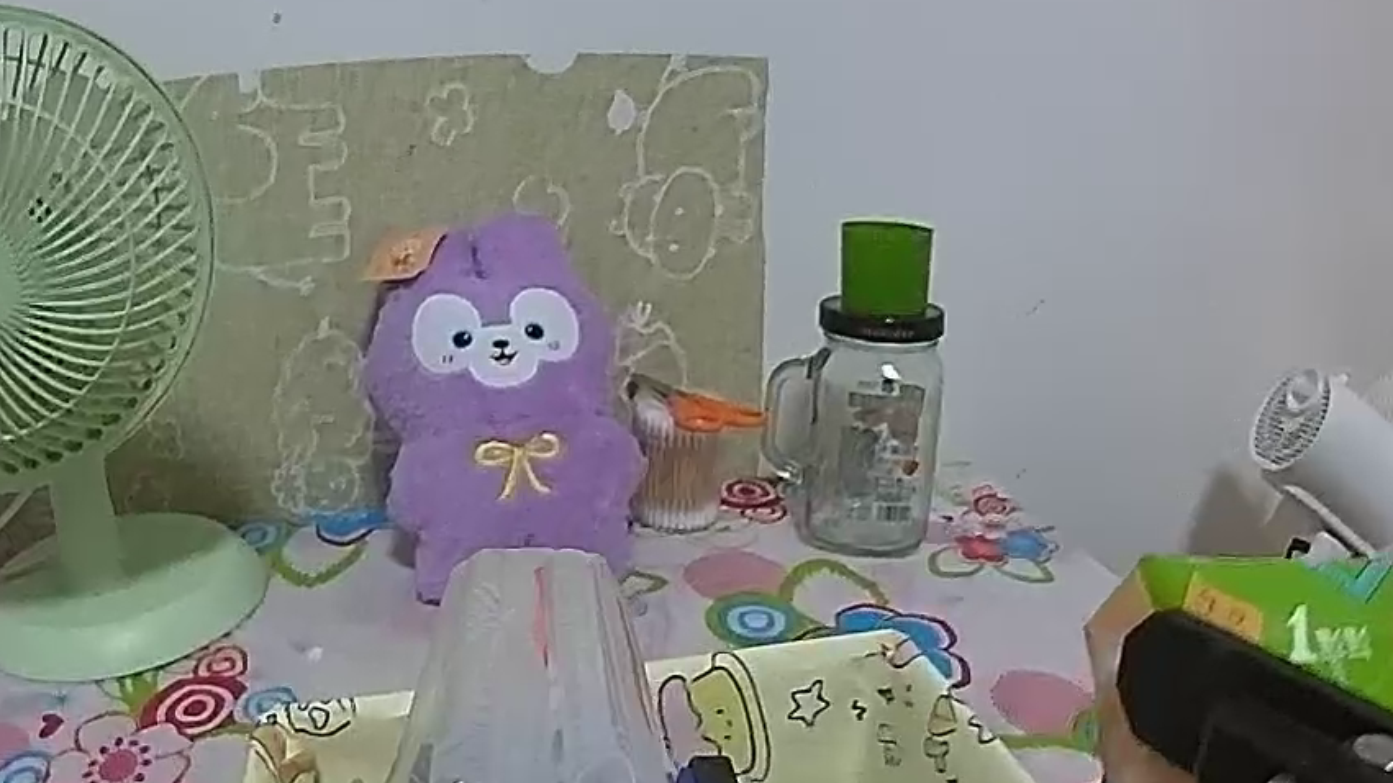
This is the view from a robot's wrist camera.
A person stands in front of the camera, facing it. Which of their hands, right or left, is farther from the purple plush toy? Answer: Left.
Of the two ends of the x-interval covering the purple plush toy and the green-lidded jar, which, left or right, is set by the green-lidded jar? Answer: Right.
